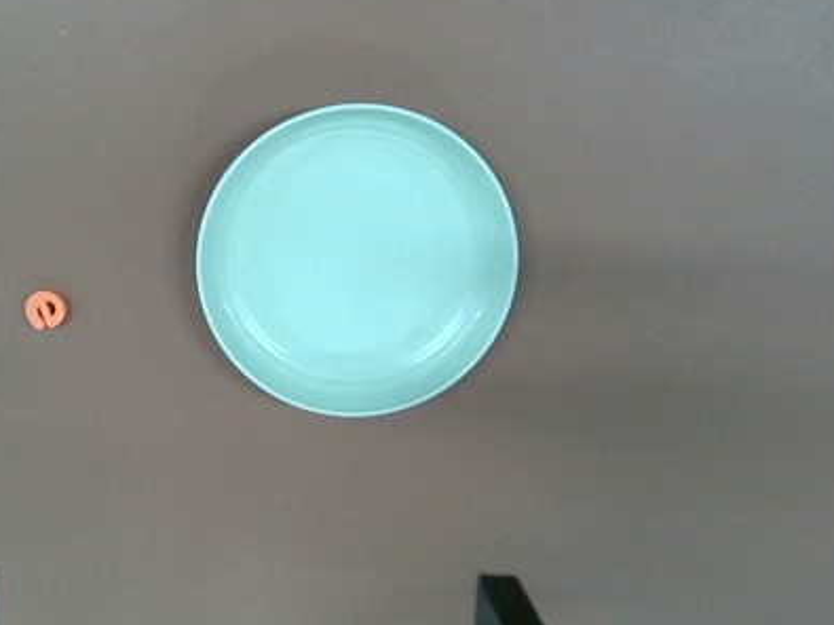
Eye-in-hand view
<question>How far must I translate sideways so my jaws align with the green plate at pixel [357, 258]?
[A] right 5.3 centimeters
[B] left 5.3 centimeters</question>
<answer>[A] right 5.3 centimeters</answer>
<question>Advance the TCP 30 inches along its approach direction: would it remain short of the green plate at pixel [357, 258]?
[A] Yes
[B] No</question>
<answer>[B] No</answer>
